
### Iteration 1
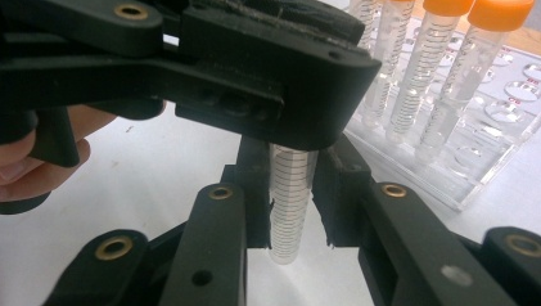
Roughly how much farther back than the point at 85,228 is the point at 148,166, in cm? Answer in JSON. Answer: {"value_cm": 3.3}
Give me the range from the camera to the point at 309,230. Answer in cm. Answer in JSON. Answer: {"value_cm": 18.6}
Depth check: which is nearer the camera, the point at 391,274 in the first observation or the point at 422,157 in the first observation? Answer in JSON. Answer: {"value": "point at 391,274 in the first observation"}
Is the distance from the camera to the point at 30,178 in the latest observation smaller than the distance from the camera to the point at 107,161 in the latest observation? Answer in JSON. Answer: {"value": true}

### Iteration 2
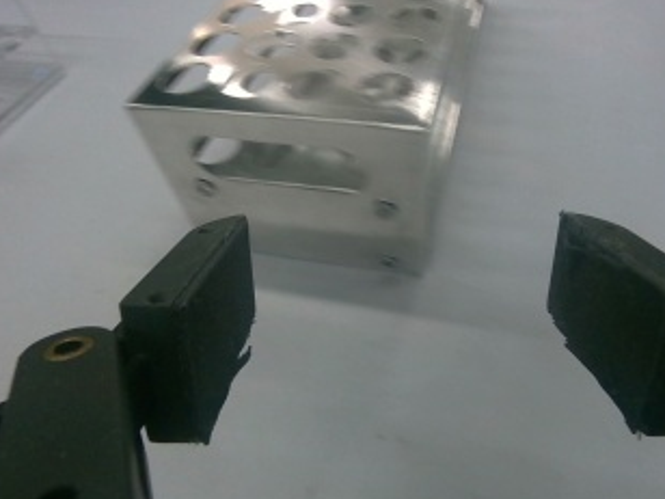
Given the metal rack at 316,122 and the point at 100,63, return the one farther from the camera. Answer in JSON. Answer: {"value": "point at 100,63"}
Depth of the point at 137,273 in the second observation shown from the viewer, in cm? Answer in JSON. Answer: {"value_cm": 21.4}
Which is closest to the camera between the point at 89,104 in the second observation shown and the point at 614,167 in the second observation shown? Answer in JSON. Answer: {"value": "point at 614,167 in the second observation shown"}
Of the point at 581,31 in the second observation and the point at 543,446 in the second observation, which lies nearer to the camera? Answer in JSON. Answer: {"value": "point at 543,446 in the second observation"}
